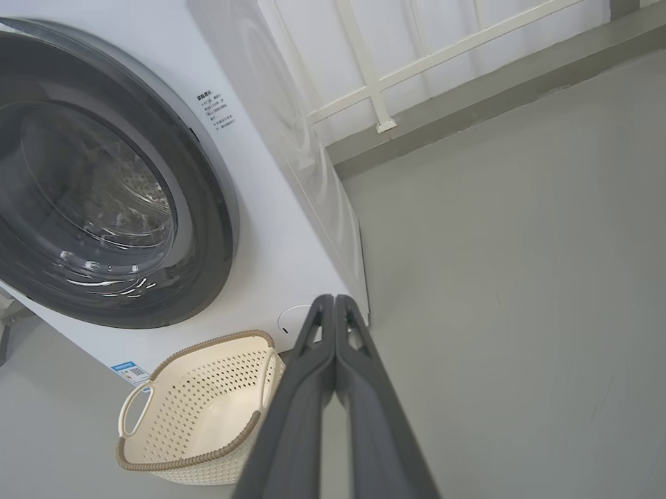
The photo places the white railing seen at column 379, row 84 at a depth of 1116 mm.
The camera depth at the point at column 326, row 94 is 1136 mm.
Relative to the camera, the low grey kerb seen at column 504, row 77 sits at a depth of 1148 mm.
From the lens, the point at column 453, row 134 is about 1180 mm away.
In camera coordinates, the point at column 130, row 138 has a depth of 404 mm.
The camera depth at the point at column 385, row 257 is 808 mm.
